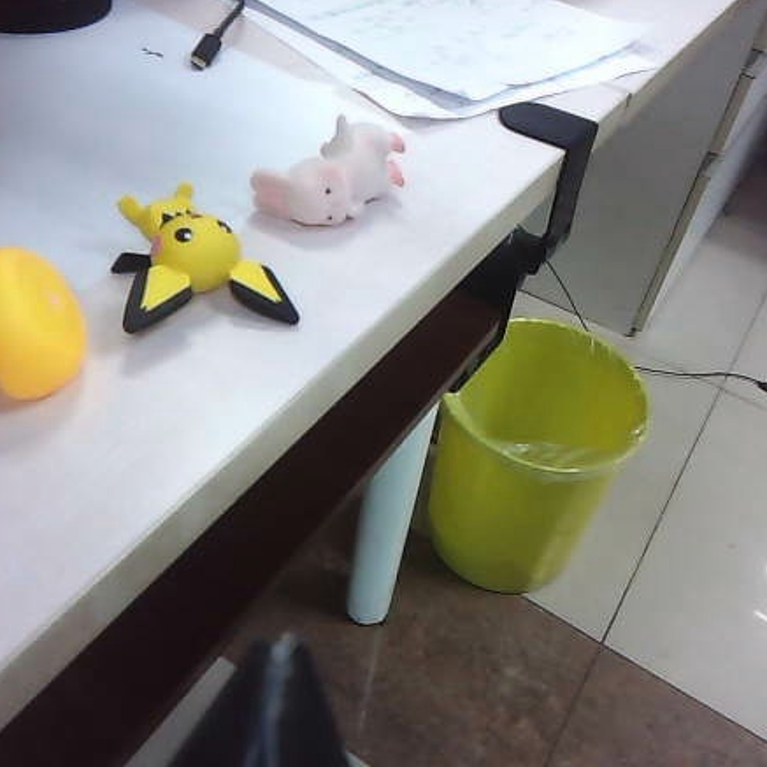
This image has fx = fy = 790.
I need to move sideways to line up with the black clamp seen at (557, 127), and the move is 115 millimeters to the right.
Looking down the gripper's axis, the fingertips are behind the black clamp seen at (557, 127) by 387 millimeters.
